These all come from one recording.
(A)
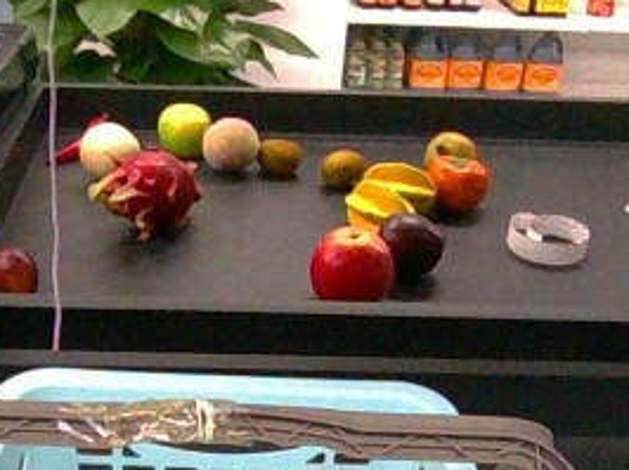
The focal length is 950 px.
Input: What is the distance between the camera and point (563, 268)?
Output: From the lens, point (563, 268) is about 1.27 m away.
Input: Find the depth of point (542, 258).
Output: In camera coordinates, point (542, 258) has a depth of 1.28 m.
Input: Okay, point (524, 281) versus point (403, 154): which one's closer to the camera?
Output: Of point (403, 154) and point (524, 281), the one nearer the lens is point (524, 281).
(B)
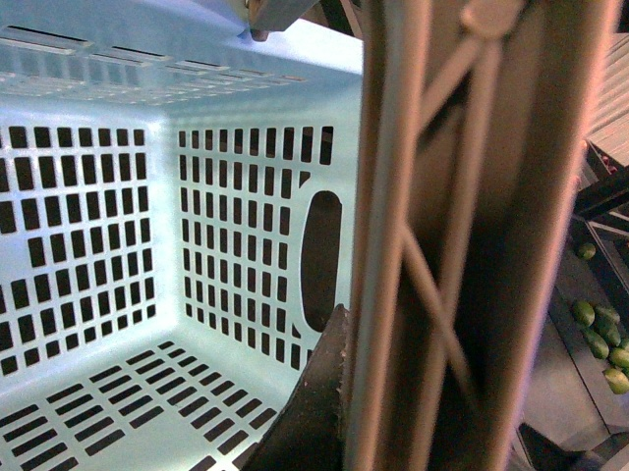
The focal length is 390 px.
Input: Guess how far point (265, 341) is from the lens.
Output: Measured from the camera, point (265, 341) is 0.31 m away.
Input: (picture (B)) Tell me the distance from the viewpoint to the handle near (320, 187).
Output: The z-distance from the camera to the handle near (320, 187) is 0.25 m.
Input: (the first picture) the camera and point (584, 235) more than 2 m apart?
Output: No.
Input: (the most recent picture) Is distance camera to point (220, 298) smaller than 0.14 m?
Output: No.
